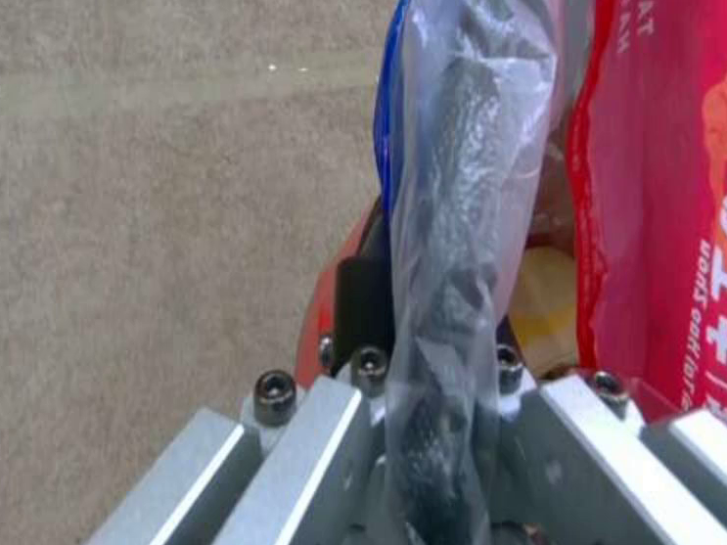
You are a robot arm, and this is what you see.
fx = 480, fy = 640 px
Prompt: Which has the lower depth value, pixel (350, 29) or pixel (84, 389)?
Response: pixel (84, 389)

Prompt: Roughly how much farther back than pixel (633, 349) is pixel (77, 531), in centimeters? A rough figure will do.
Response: 23

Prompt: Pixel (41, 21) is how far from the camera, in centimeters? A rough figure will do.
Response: 47

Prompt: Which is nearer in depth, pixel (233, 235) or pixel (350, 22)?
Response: pixel (233, 235)

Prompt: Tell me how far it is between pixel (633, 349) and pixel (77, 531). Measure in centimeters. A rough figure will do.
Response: 39

